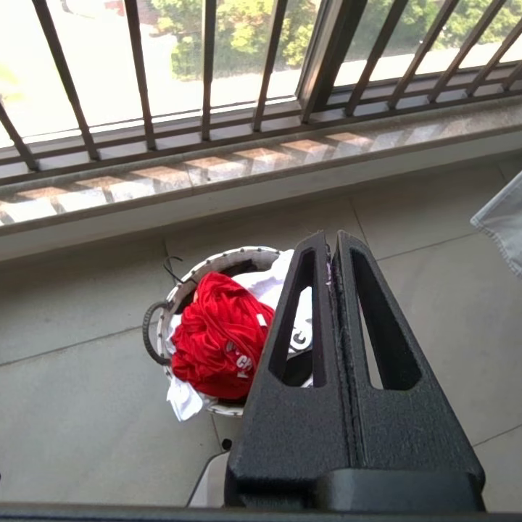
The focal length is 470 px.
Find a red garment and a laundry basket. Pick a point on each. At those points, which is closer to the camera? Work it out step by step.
Red garment: at (218, 338), depth: about 91.2 cm
Laundry basket: at (244, 259), depth: about 110.1 cm
Compare the depths: 91.2 < 110.1
Closer to the camera: red garment
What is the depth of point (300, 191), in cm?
144.3
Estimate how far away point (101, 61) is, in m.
0.852
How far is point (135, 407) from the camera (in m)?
1.265
